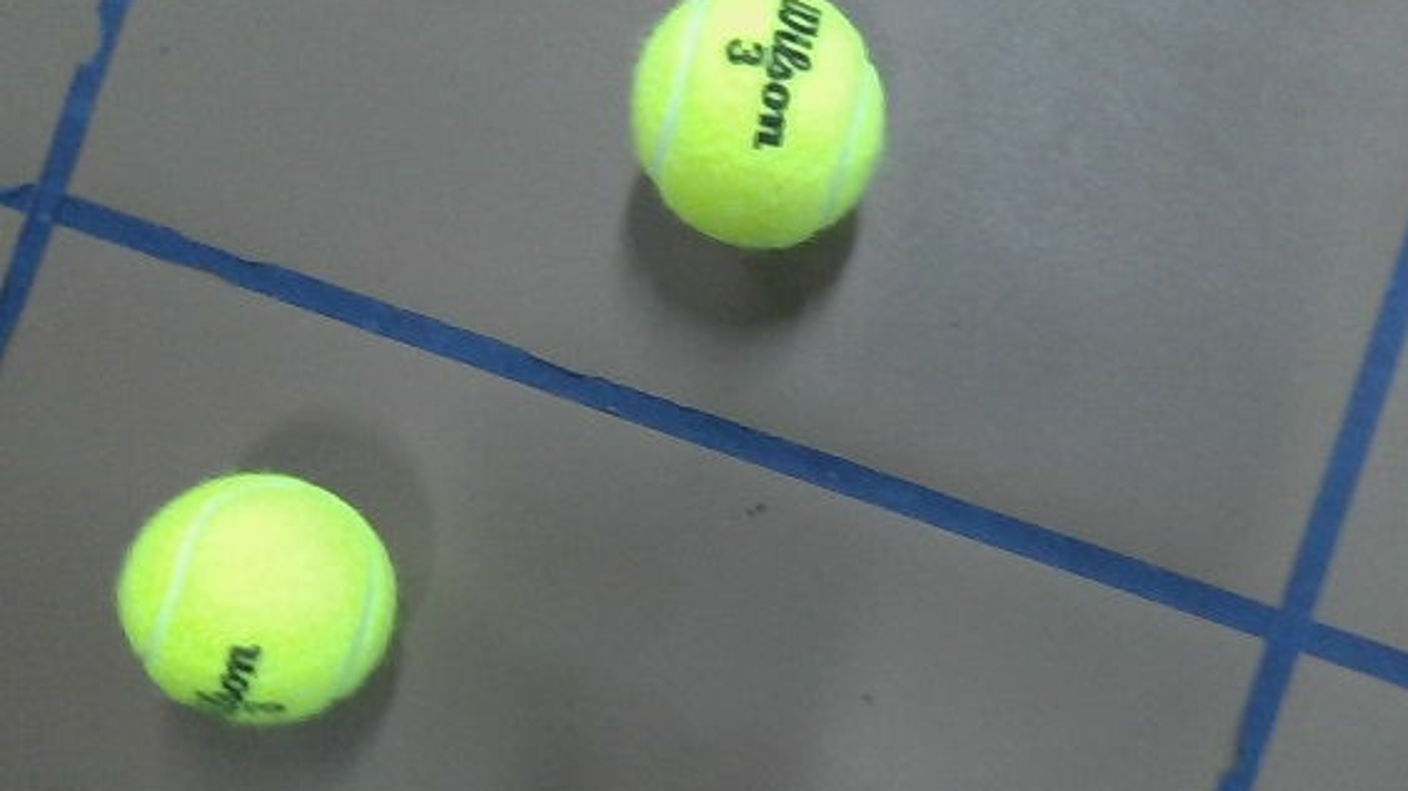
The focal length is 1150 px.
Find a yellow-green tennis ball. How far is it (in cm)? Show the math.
Location: (757, 91)
Opposite edges: (649, 173), (867, 51)
Size in the image = √((867 − 649)² + (173 − 51)²) = 250 px
Real size ≈ 6.4 cm
Depth = focal length × real size / size in the image = 1150 × 6.4 / 250 = 29.4 cm
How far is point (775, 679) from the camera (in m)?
0.347
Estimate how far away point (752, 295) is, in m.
0.350
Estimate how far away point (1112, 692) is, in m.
0.342
